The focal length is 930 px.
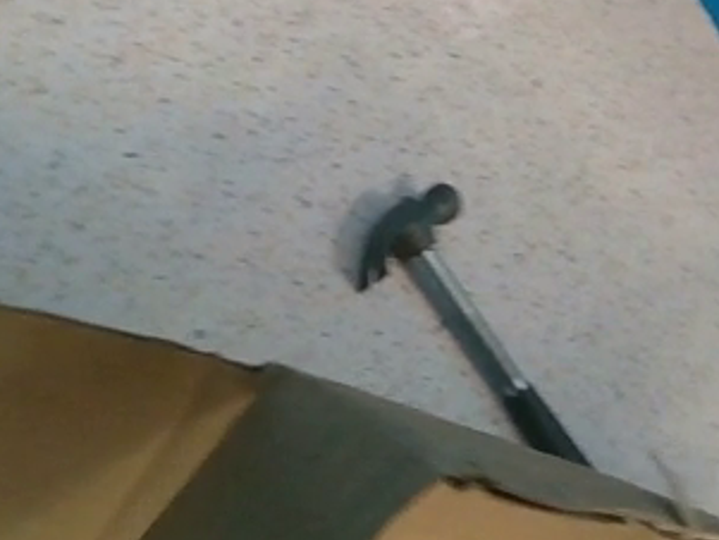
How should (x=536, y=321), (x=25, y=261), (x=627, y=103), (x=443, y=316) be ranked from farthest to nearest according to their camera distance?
(x=627, y=103)
(x=536, y=321)
(x=443, y=316)
(x=25, y=261)

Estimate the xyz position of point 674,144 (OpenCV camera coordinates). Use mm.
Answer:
(190, -75, 555)

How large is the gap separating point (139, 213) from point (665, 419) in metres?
0.26

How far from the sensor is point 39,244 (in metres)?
0.30

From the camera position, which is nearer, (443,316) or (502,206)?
(443,316)

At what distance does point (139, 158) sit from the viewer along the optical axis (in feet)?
1.09

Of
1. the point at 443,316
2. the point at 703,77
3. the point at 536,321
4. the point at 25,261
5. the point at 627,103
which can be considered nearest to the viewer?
the point at 25,261

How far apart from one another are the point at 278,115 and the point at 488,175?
0.371ft

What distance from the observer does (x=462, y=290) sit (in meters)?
0.38

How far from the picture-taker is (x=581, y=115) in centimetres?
51.1

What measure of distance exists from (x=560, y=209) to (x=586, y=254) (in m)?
0.03

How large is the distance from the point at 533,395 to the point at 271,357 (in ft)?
0.38

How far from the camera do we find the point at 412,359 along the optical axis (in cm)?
36.4

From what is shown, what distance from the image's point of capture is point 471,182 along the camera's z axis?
43.2 cm

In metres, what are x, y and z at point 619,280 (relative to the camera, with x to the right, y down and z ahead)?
(0.131, 0.005, 0.464)

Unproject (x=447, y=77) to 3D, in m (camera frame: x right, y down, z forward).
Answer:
(0.044, -0.094, 0.457)

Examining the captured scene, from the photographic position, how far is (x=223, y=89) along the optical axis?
1.215ft

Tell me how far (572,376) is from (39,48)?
0.840ft

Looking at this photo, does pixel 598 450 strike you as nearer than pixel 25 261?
No

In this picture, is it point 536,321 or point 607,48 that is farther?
point 607,48

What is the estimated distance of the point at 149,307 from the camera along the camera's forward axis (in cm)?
30.9

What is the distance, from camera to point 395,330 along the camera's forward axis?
0.37 metres
